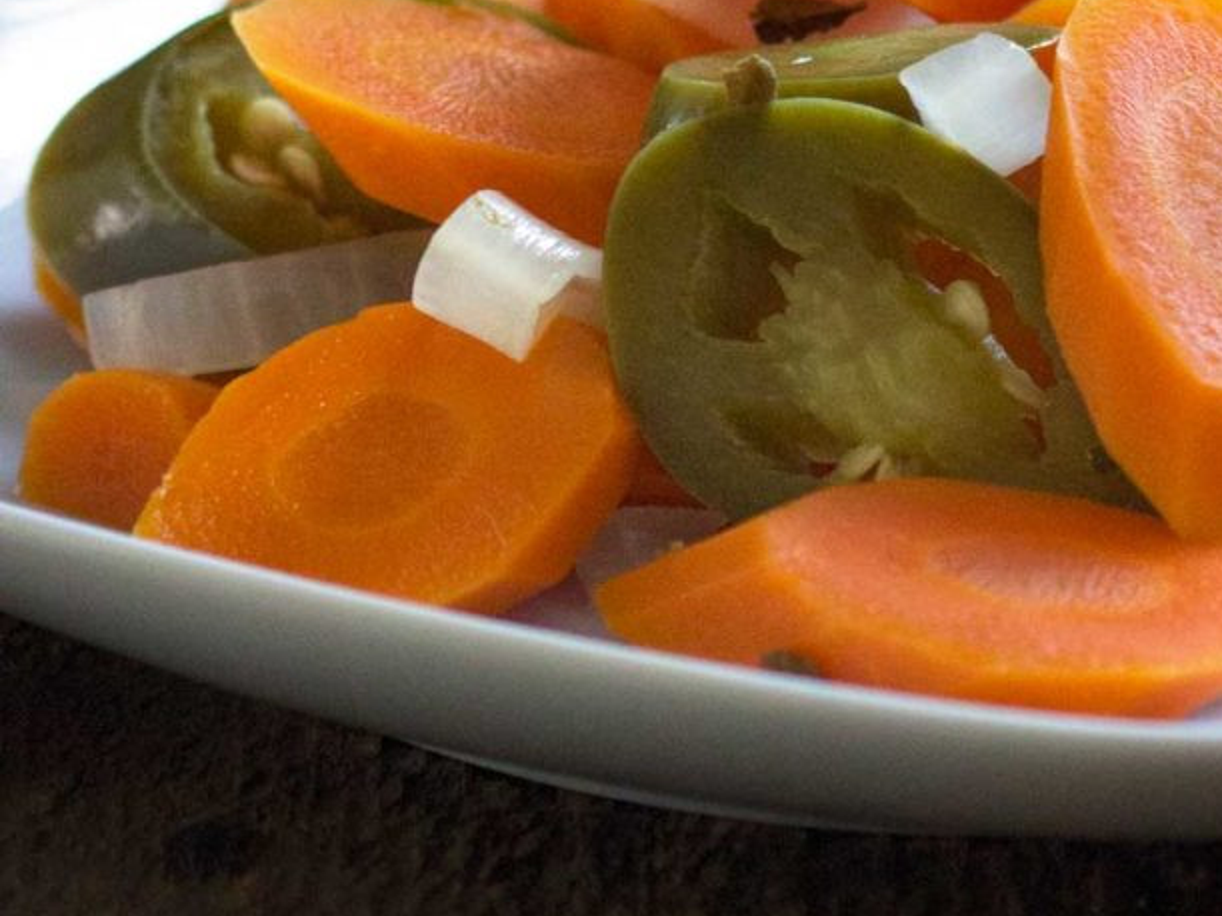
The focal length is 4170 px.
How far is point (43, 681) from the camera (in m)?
0.296
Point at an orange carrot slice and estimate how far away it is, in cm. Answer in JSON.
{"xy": [979, 601], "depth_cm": 26.5}
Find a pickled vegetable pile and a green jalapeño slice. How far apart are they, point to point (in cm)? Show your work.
Pickled vegetable pile: at (953, 251), depth ≈ 28.9 cm
Green jalapeño slice: at (835, 309), depth ≈ 28.2 cm
Offset in the image plane ≈ 0.9 cm
Depth offset = 28.9 - 28.2 = 0.7 cm
Straight-line distance = sqrt(offset in the image plane^2 + depth offset^2) = sqrt(0.9^2 + 0.7^2) = 1.1 cm
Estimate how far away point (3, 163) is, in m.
0.333
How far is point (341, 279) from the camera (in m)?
0.306
